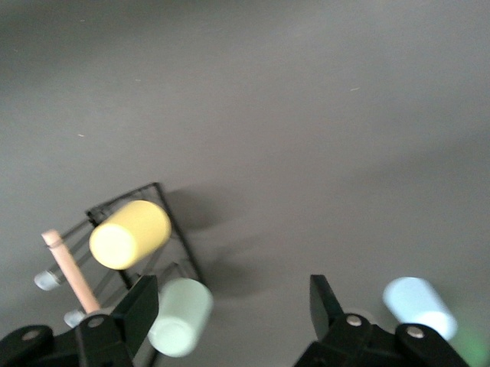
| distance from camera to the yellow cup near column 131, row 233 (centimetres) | 34.9 |
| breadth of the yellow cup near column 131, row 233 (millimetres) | 69 |
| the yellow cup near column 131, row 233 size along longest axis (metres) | 0.117 |
